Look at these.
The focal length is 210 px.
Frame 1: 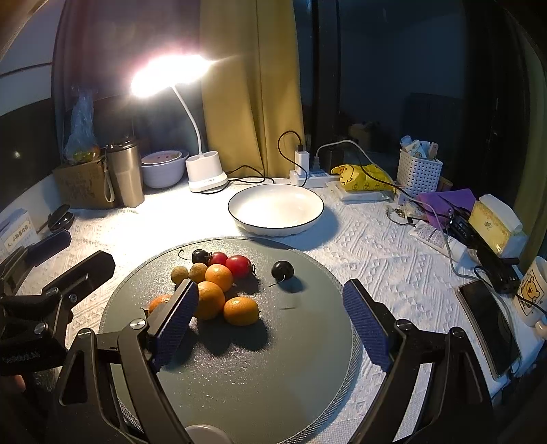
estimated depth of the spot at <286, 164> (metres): 0.558
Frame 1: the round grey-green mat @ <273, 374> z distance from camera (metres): 0.159
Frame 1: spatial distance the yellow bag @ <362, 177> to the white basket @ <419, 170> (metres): 0.157
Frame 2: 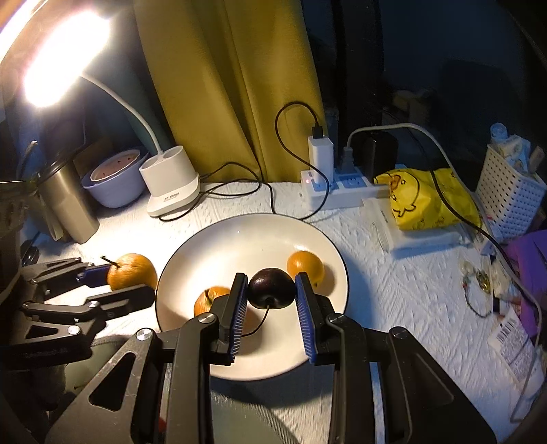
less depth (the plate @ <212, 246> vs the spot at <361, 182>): plate @ <212, 246>
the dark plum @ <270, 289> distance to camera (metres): 0.110
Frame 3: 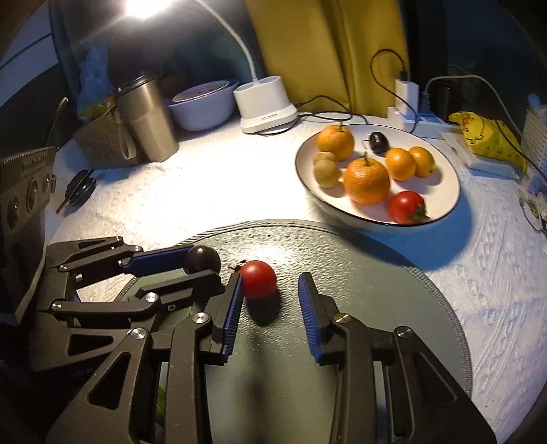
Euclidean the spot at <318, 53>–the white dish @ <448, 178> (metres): 0.279
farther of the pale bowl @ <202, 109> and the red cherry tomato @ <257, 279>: pale bowl
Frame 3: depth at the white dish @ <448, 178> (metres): 0.161
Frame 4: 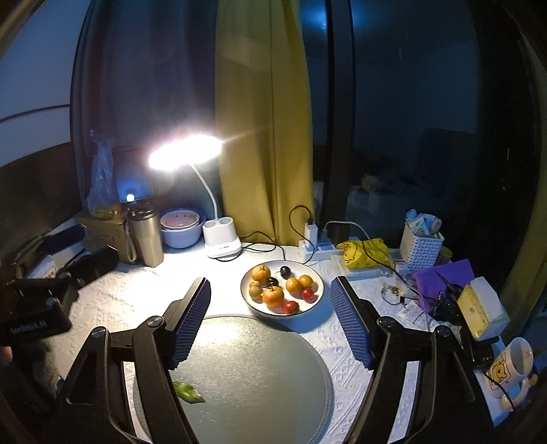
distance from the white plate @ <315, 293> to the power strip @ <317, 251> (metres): 0.153
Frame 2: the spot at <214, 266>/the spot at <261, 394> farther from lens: spot at <214, 266>
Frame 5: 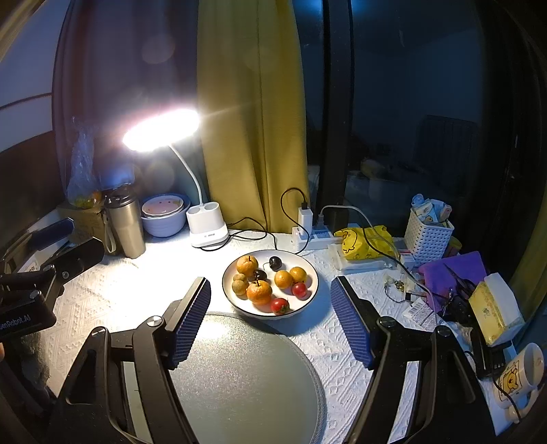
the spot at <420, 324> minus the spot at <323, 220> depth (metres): -0.259
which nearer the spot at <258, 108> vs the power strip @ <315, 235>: spot at <258, 108>
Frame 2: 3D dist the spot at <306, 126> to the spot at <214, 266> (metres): 0.216
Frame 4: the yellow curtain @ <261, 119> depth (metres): 0.448
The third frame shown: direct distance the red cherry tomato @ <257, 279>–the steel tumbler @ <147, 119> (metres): 0.312
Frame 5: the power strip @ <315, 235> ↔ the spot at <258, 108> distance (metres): 0.326
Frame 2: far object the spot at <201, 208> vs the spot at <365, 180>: spot at <201, 208>
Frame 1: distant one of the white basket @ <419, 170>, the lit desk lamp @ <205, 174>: lit desk lamp
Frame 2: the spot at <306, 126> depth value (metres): 0.266
